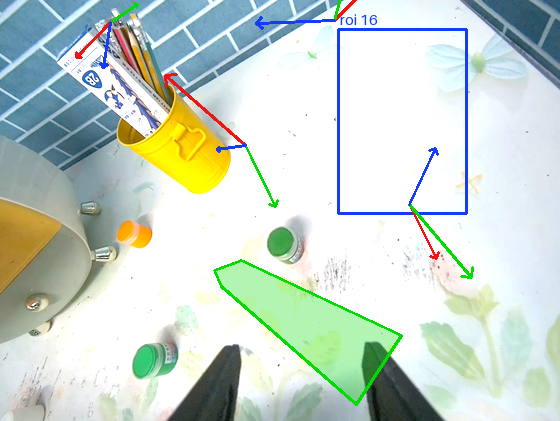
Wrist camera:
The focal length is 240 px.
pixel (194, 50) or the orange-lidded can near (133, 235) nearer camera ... the orange-lidded can near (133, 235)
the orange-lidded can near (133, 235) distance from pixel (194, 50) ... 13.9 inches
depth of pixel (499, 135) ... 9.5 inches
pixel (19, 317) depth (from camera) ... 13.9 inches
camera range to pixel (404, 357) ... 8.0 inches
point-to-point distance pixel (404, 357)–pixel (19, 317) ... 19.8 inches
